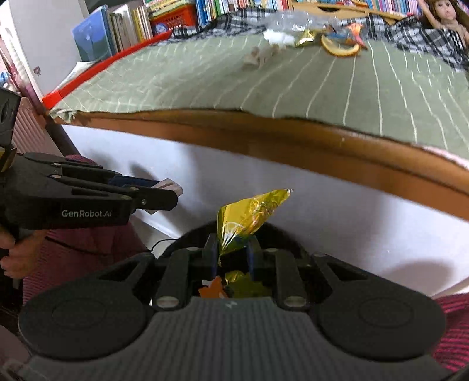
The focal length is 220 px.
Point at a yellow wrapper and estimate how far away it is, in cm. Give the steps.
Pixel: (240, 220)
Opposite edges: (234, 203), (260, 226)
Size in the image = √((260 − 234)² + (226 − 203)²) = 35 px
Physical size ≈ 2.3 cm
Depth = focal length × physical size ÷ size in the image = 220 × 2.3 ÷ 35 = 14.5 cm
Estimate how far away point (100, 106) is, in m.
0.309
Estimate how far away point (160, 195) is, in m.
0.174
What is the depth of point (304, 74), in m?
0.210
